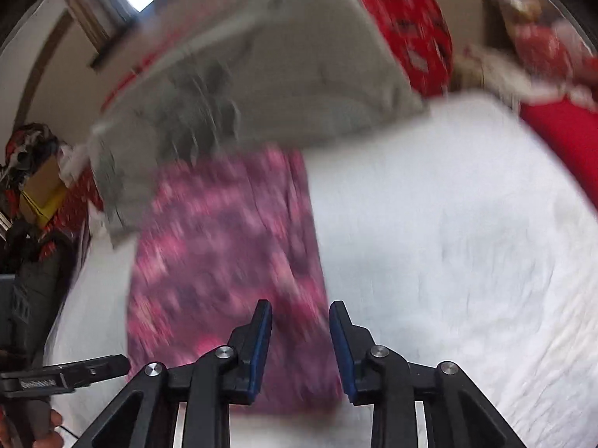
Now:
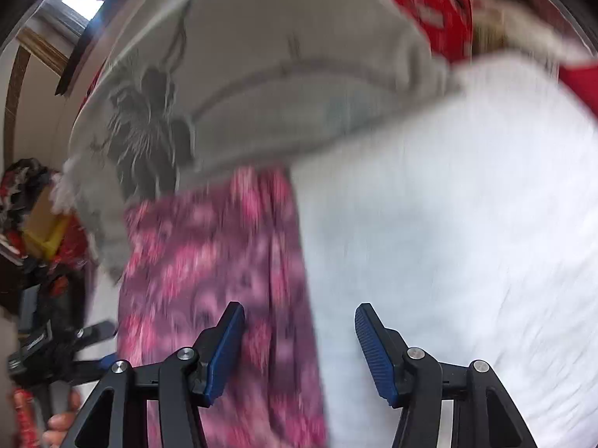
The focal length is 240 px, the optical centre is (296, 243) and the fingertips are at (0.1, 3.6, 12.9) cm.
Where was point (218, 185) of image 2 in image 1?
[248, 156]
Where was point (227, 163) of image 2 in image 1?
[259, 140]
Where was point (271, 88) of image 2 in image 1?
[300, 95]
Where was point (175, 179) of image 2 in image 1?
[211, 148]
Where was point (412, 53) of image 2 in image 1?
[395, 88]
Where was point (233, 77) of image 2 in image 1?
[277, 82]
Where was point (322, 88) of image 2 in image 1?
[333, 102]
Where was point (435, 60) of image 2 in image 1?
[413, 95]
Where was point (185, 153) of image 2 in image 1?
[227, 129]
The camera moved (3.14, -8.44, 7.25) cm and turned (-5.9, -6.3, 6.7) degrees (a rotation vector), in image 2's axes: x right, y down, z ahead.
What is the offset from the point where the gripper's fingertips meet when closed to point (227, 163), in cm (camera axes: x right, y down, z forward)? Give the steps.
Same point in image 1: (259, 140)
Lens distortion: too large to triangulate
Depth ≈ 22.0 cm
Right of the camera ≈ -6.8 cm
Down from the camera ≈ -8.0 cm
From the fingertips = (right, down, depth) − fingertips = (-6.8, -8.0, 22.0) − (0.1, 3.6, 12.9) = (-6.9, -11.6, 9.1) cm
Between the fingers? no
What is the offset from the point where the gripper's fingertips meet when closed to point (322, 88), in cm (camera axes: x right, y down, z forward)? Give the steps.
Same point in image 1: (333, 102)
Lens distortion: too large to triangulate
Depth ≈ 16.5 cm
Right of the camera ≈ 2.1 cm
Down from the camera ≈ -12.6 cm
From the fingertips = (right, down, depth) − fingertips = (2.1, -12.6, 16.5) − (0.1, 3.6, 12.9) = (2.0, -16.2, 3.6) cm
Between the fingers? no
